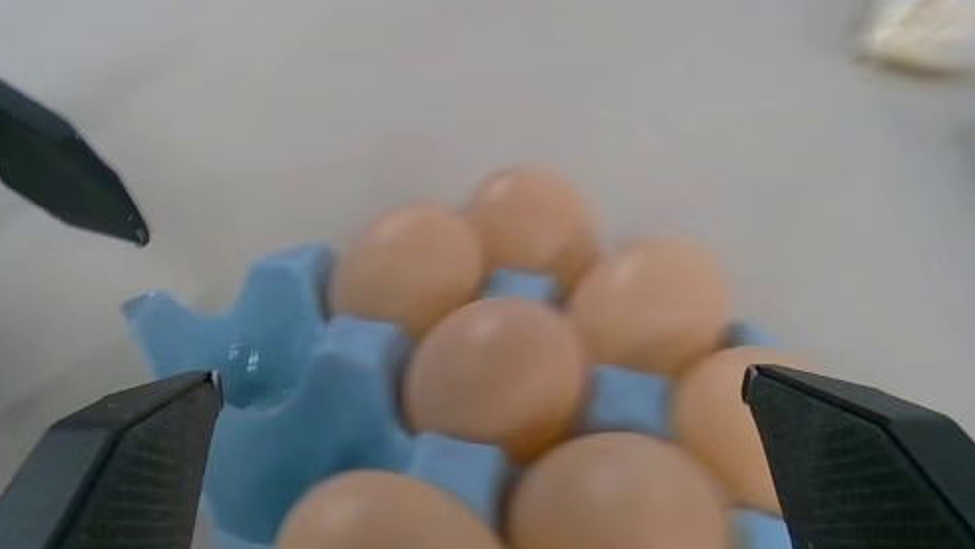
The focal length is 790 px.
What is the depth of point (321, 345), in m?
0.194
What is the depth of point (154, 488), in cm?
8.0
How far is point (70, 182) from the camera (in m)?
0.215
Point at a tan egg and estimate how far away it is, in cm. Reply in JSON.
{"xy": [619, 530], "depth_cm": 14.4}
